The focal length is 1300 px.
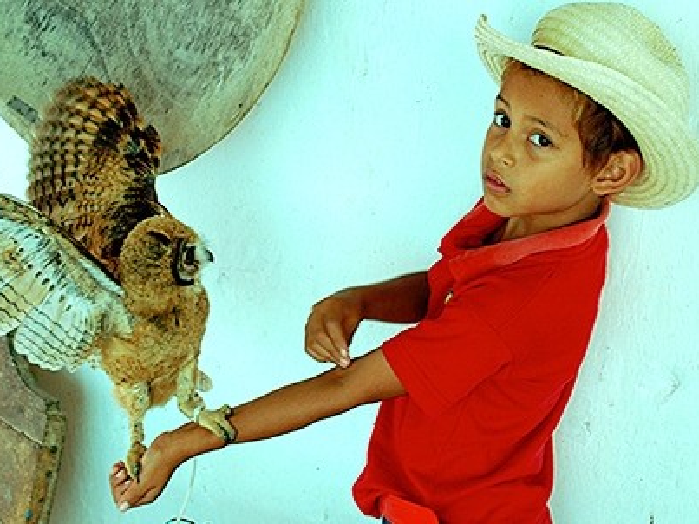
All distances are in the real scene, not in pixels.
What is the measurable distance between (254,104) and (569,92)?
41 centimetres

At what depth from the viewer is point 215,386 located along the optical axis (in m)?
1.71

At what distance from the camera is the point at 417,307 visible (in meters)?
1.42

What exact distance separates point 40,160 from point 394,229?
42cm

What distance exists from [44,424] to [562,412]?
2.36ft

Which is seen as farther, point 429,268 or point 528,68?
point 429,268

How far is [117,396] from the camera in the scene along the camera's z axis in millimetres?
1274

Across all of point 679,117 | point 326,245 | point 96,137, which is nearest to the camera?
point 679,117

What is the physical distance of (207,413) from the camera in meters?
1.24

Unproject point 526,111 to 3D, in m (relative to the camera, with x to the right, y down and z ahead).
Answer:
(0.15, -0.13, 1.14)

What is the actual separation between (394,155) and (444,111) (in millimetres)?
84

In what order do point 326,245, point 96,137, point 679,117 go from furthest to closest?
point 326,245 > point 96,137 > point 679,117

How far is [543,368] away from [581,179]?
19 cm

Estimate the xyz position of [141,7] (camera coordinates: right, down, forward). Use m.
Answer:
(-0.23, -0.29, 1.45)

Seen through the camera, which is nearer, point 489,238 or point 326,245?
point 489,238

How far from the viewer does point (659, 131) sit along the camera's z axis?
3.62ft

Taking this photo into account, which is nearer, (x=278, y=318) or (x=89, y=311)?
(x=89, y=311)

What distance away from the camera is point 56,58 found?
1477 mm

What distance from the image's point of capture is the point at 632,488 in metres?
1.47

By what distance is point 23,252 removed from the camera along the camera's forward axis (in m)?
1.12

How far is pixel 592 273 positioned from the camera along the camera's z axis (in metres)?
1.23

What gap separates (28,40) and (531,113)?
0.64m

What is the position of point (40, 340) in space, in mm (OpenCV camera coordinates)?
(-281, 72, 1171)
